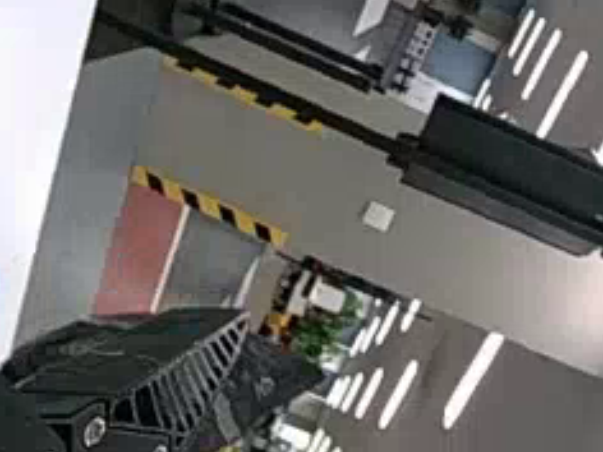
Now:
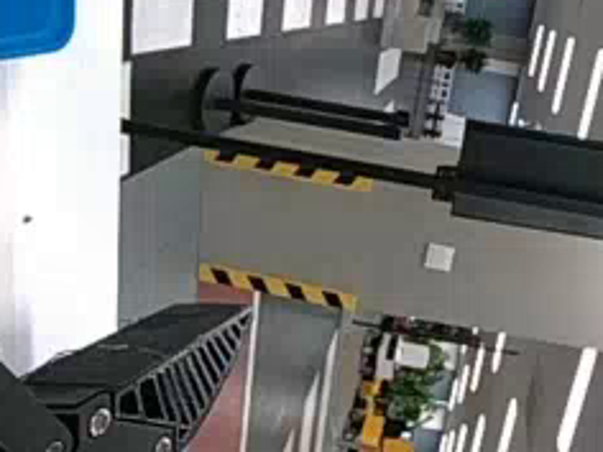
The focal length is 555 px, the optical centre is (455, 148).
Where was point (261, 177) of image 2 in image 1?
[217, 93]
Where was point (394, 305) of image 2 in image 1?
[323, 252]
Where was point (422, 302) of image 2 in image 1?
[351, 256]
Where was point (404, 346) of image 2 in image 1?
[322, 286]
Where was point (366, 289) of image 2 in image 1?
[299, 232]
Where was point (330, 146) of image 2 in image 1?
[296, 83]
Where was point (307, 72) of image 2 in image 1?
out of view
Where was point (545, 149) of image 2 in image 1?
[509, 142]
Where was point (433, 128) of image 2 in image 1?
[401, 83]
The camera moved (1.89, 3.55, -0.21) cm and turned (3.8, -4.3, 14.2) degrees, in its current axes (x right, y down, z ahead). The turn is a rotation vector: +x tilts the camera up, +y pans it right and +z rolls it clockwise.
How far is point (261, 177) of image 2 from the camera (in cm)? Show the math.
Match in image 1: (217, 93)
Lens distortion: small
With the camera's turn undone = (217, 93) rotated by (-3.8, 4.3, -14.2) degrees = (263, 184)
Disparity in y = 184 - 177 = 7 px, too small to triangulate
Depth by eye ≈ 252.0 cm
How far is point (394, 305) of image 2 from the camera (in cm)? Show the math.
Match in image 1: (323, 252)
Lens distortion: small
With the camera's turn undone = (323, 252) rotated by (-3.8, 4.3, -14.2) degrees = (398, 313)
Disparity in y = 313 - 305 = 8 px, too small to triangulate
Depth by eye ≈ 265.0 cm
